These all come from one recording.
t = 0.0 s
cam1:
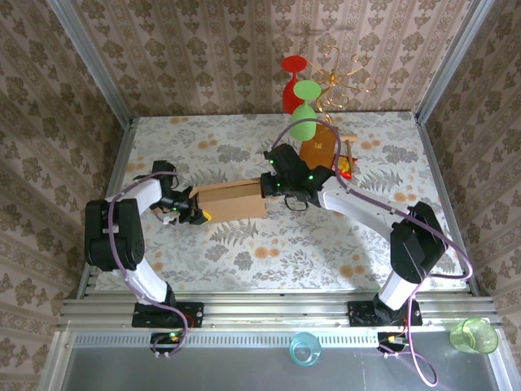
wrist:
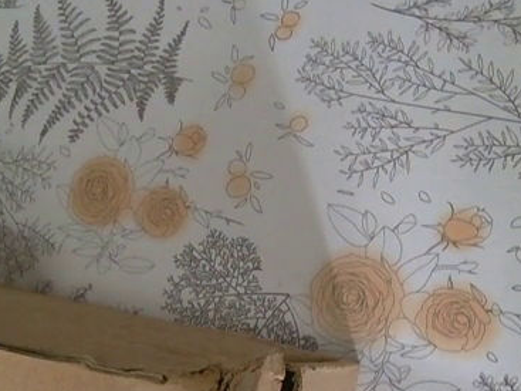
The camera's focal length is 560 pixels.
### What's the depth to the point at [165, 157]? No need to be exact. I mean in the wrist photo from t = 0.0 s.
approximately 0.29 m

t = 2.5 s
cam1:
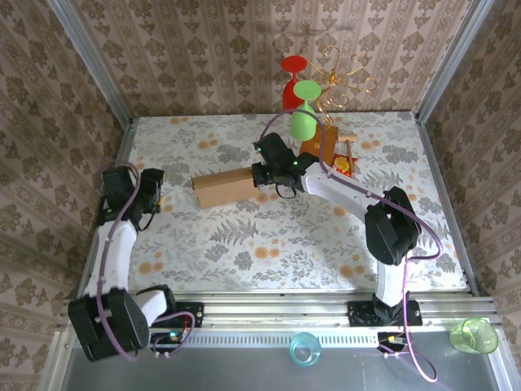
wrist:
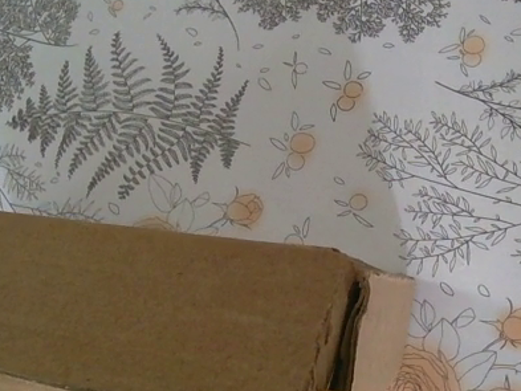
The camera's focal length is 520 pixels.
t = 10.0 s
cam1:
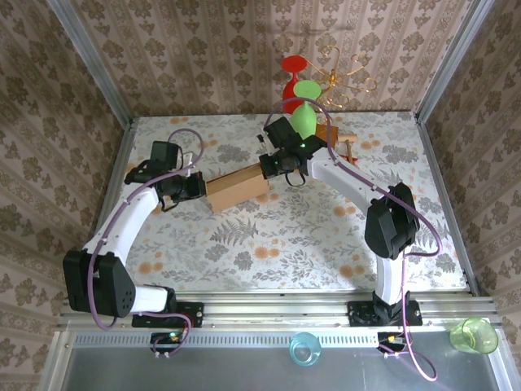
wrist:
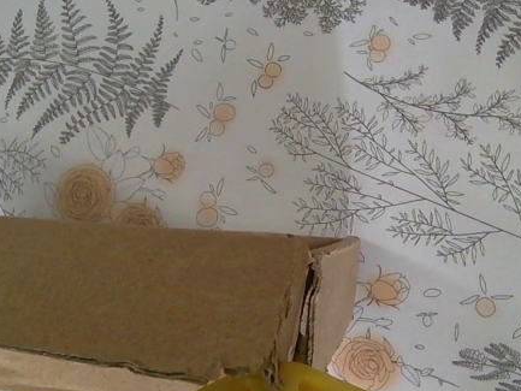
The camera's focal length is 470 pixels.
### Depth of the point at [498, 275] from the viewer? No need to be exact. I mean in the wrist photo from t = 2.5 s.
approximately 0.21 m

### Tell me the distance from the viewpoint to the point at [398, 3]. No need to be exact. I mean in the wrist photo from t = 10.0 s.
approximately 0.26 m

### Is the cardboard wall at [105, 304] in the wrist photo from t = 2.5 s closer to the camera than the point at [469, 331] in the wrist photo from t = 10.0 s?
yes

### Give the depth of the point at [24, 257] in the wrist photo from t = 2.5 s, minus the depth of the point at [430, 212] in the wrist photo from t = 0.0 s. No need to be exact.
-0.13 m

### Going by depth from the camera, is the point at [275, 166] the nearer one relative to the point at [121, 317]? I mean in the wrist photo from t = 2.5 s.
no

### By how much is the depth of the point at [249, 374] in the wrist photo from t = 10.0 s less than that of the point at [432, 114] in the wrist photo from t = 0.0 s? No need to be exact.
0.18 m

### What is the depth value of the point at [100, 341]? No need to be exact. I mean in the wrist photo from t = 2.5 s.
approximately 0.09 m

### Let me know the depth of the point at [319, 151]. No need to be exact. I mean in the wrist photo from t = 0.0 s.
approximately 0.27 m

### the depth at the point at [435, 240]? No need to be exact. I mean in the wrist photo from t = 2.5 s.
approximately 0.23 m

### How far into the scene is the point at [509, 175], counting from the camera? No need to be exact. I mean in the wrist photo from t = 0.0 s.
approximately 0.24 m

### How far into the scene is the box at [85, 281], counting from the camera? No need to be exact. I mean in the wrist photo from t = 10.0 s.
approximately 0.10 m

